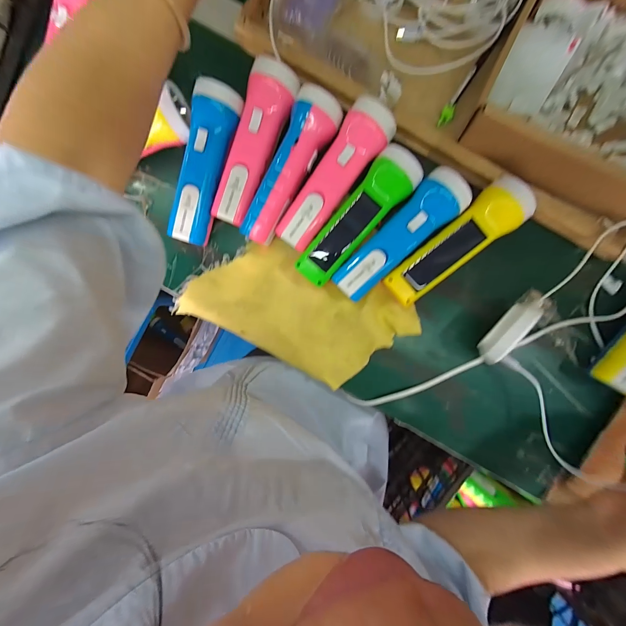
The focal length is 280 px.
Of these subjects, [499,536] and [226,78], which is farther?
[226,78]

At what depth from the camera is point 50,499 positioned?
0.111m

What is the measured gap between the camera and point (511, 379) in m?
0.318

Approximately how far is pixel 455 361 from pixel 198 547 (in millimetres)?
310

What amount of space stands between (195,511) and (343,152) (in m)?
0.322

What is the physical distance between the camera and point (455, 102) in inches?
12.13

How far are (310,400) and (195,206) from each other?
0.309 m

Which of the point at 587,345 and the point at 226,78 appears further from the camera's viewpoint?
the point at 226,78

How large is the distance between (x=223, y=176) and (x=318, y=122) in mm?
116

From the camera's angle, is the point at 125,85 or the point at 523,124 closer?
the point at 125,85

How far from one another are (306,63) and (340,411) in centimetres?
45.1

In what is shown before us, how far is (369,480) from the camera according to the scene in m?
0.441

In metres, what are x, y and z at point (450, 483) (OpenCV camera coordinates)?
(0.224, 0.279, 0.454)

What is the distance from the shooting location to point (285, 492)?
0.214 m

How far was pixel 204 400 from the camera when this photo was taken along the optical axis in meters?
0.219

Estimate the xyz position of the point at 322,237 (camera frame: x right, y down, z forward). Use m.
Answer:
(0.010, -0.082, 0.304)

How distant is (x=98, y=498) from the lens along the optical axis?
0.408 feet

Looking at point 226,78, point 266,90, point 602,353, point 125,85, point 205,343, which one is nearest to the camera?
point 125,85

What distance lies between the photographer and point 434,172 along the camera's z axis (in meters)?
0.290

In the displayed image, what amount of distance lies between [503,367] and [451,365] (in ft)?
0.174

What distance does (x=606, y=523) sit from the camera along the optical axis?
0.247 metres

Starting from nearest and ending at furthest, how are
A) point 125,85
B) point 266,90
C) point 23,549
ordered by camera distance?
point 23,549
point 125,85
point 266,90

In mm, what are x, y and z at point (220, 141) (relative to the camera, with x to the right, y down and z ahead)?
(-100, -187, 301)
